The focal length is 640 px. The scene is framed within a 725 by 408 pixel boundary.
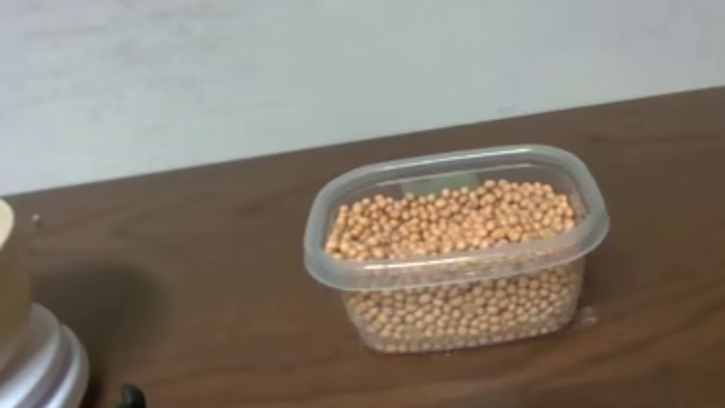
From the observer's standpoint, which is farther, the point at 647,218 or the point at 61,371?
the point at 647,218

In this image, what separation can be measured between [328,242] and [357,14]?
0.288 meters

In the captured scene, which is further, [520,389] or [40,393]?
[40,393]

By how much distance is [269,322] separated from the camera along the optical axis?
40.6 centimetres

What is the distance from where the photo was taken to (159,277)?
1.573 ft

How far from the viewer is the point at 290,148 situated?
2.072ft

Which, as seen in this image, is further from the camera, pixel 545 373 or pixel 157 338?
pixel 157 338

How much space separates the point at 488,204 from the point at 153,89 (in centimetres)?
37.0

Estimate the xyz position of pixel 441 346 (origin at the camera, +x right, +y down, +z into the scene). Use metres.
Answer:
(0.044, 0.078, 0.343)

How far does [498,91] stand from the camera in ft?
1.955

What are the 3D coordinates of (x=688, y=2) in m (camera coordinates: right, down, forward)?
(0.299, -0.186, 0.549)

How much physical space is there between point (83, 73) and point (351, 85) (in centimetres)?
23.4

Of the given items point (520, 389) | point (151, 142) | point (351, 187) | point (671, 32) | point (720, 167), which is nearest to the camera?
point (520, 389)

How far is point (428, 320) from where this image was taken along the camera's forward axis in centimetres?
32.9

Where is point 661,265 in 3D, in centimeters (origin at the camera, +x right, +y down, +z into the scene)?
(18.6, 3.8, 37.3)

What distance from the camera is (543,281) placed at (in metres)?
0.308

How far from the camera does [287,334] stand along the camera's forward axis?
1.289 ft

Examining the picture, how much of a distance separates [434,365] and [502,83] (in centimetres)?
33.5

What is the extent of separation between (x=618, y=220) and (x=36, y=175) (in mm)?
536

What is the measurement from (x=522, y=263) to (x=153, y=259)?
31.1 cm

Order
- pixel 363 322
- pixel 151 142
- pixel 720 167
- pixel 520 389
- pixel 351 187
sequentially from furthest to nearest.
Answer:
pixel 151 142 > pixel 720 167 > pixel 351 187 > pixel 363 322 > pixel 520 389

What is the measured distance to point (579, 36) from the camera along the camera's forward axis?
0.568 m

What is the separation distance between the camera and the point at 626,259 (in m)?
0.386
